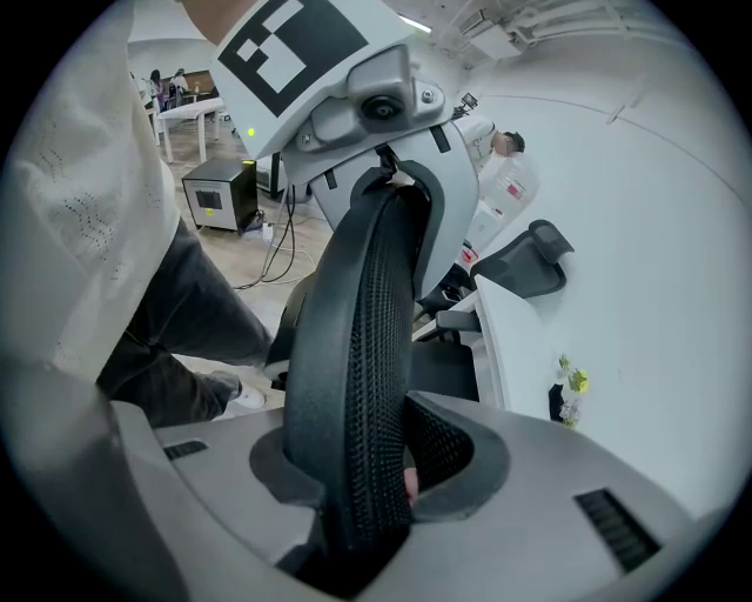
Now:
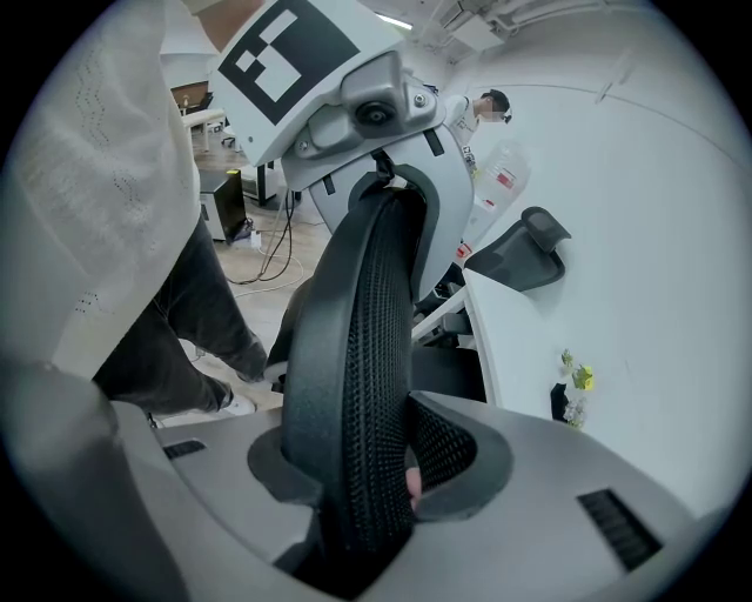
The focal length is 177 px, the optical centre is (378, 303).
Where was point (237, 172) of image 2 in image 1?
[253, 162]
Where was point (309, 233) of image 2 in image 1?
[318, 228]
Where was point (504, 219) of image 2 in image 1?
[511, 228]
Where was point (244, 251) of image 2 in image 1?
[256, 242]
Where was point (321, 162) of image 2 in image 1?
moved
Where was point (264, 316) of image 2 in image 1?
[274, 309]
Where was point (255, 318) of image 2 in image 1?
[265, 309]
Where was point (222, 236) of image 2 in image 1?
[234, 226]
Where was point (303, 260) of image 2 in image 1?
[313, 255]
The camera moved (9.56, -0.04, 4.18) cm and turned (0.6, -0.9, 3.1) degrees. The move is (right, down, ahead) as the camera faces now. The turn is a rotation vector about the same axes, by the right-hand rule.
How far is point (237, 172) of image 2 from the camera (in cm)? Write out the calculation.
Same point in image 1: (253, 162)
Lens distortion: too large to triangulate
Depth by eye ≈ 106.0 cm
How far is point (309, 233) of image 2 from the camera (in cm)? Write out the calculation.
Same point in image 1: (318, 228)
Lens distortion: small
Without the rotation = (318, 228) rotated by (-0.6, 0.9, -3.1) degrees = (317, 234)
Disparity in x = 317 − 309 = 8 px, too small to triangulate
Depth by eye ≈ 174.1 cm
